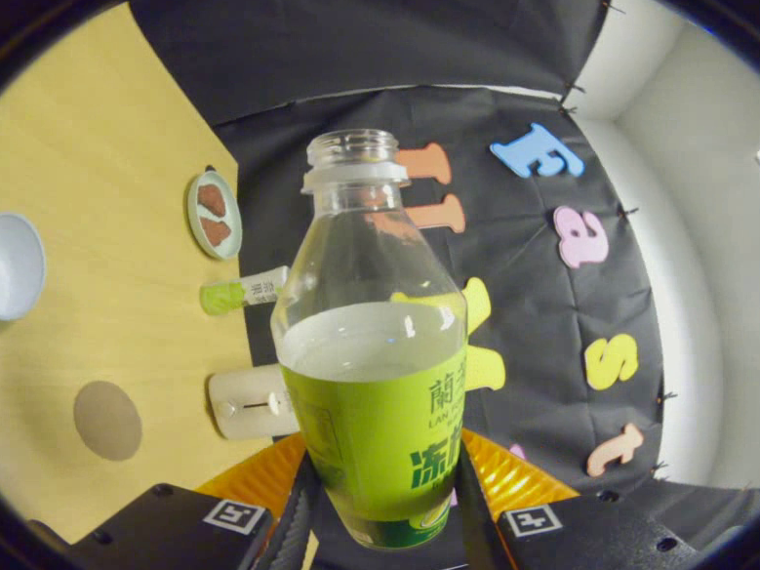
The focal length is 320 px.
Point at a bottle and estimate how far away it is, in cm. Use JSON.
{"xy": [369, 315], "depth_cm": 8.3}
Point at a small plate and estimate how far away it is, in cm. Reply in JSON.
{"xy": [221, 252], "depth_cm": 58.1}
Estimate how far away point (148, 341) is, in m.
0.316
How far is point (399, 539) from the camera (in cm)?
10.7
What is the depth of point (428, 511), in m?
0.105
